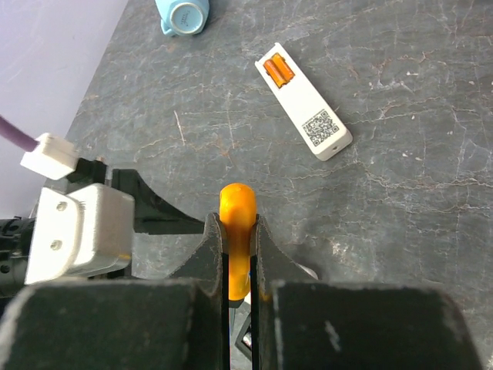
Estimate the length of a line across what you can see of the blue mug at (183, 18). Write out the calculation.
Real size ~ 6.6 cm
Endpoints: (160, 18), (207, 18)
Apparent size = 207 - 160 = 47 px
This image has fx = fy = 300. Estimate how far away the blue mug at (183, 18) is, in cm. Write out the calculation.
Distance = focal length * real size / apparent size = 300 * 6.6 / 47 = 42.1 cm
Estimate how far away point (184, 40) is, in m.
0.482
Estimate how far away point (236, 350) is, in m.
0.279
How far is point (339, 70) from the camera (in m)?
0.299
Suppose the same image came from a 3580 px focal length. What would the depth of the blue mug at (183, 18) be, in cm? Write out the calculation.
Distance = focal length * real size / apparent size = 3580 * 6.6 / 47 = 502.7 cm
